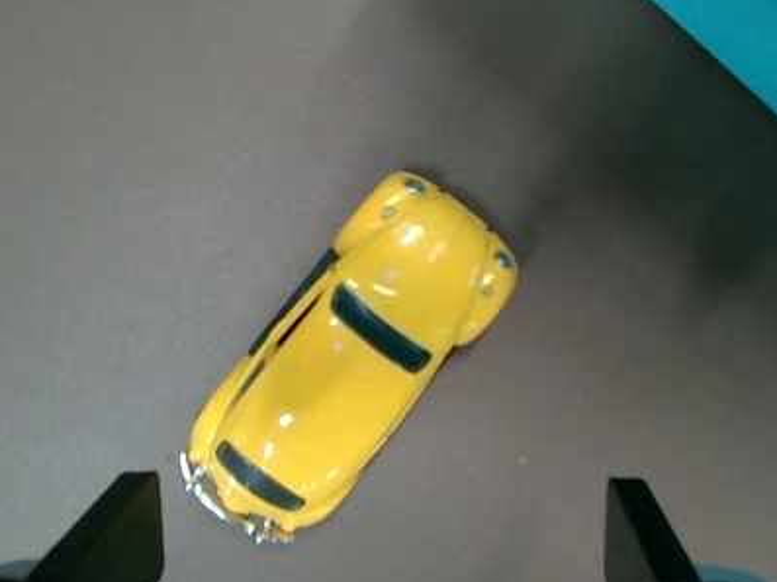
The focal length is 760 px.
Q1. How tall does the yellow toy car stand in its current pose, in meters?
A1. The yellow toy car stands 0.031 m high.

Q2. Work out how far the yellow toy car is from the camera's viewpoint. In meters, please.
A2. Along the camera's viewing axis, the yellow toy car is 0.197 m out.

